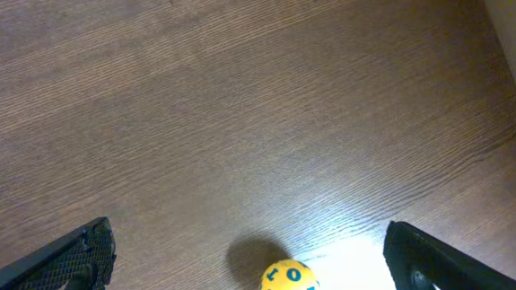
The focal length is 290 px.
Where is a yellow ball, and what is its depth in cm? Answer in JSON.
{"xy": [288, 276], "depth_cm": 28.4}
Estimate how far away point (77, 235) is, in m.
0.076
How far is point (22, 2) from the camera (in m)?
0.292
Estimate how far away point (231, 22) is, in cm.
34.1
